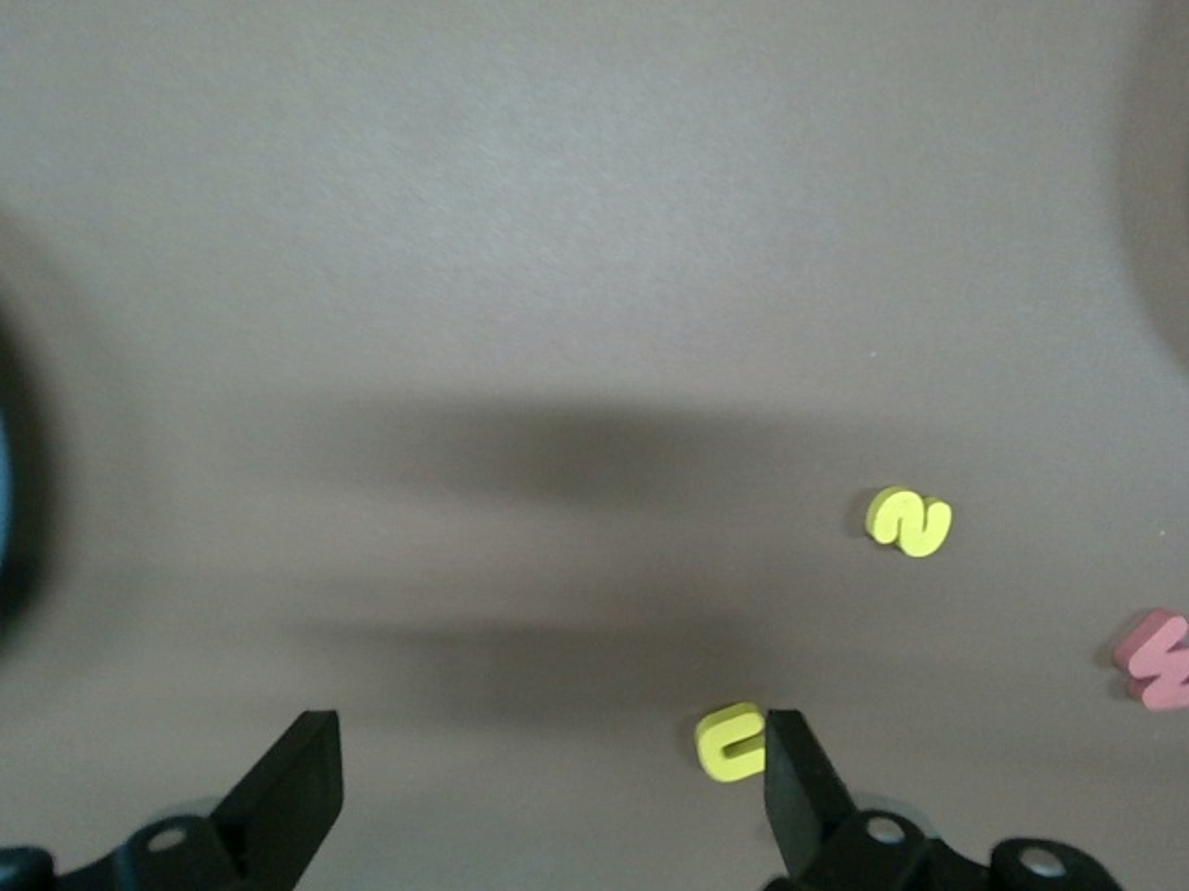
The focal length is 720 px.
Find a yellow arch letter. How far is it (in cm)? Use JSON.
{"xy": [731, 741], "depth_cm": 24.4}
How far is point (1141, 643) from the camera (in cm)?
24.3
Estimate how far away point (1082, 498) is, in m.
0.239
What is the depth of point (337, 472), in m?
0.228
